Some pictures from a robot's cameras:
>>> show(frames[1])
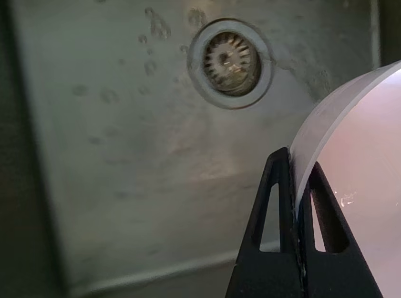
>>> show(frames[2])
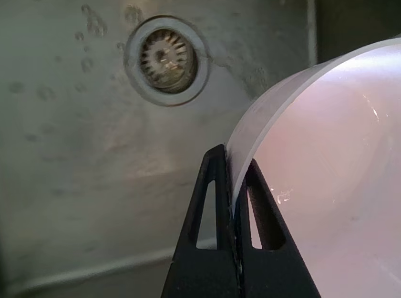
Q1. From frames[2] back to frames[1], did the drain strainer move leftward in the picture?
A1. No

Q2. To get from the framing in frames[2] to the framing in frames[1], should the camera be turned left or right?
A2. Left

